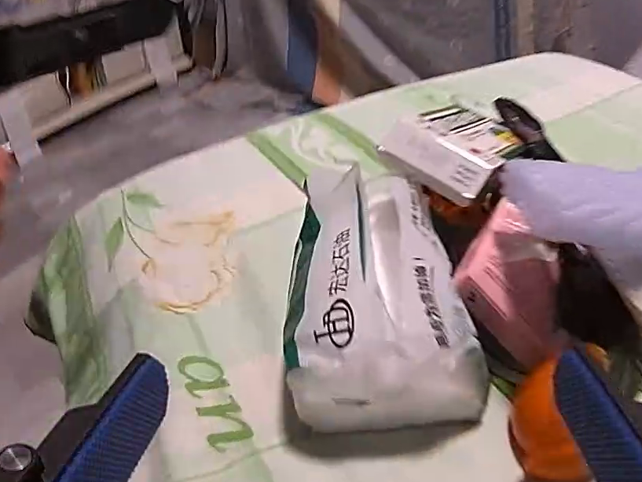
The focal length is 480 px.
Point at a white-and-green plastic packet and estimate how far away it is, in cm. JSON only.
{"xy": [384, 307], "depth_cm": 21.4}
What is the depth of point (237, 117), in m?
1.919
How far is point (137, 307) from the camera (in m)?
0.306
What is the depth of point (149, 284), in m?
0.324
